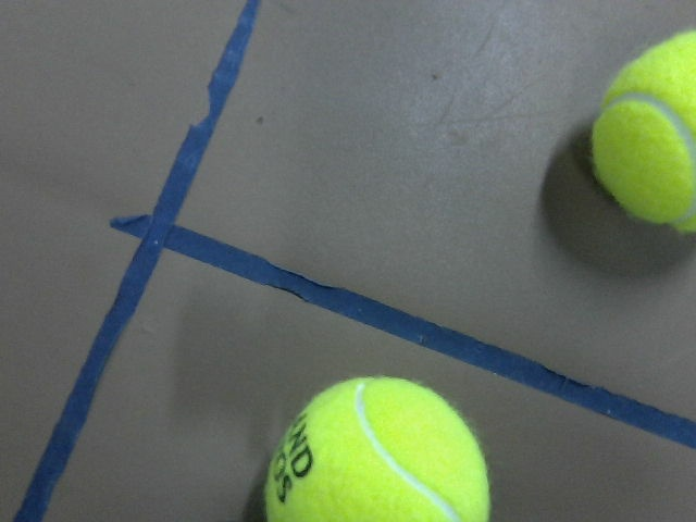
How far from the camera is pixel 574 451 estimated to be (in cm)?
19.5

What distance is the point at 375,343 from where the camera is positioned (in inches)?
7.79

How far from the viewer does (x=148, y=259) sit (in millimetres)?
200

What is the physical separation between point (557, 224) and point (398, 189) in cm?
6.6

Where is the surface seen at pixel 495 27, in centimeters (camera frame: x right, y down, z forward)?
(6.2, -9.9, 21.5)

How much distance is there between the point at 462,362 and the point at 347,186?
0.276ft

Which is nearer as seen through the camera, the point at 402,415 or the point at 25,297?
the point at 402,415

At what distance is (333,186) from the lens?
20.5cm

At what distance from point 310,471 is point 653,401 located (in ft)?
0.470

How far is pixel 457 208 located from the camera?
0.672ft

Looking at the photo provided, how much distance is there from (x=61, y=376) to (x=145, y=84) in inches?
4.80

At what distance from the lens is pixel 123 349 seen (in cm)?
19.6

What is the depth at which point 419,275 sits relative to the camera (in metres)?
0.201

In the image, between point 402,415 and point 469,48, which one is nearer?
point 402,415

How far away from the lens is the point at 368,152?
20.7 centimetres

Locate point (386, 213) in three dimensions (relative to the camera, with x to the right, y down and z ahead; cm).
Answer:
(1.5, -1.9, 20.4)

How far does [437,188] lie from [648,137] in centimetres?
7.5

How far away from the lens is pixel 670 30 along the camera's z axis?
0.709 feet

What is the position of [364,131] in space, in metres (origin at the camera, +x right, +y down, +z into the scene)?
(0.006, -0.053, 0.208)

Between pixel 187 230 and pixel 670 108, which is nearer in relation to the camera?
pixel 670 108

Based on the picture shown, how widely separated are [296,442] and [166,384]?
7.2 cm
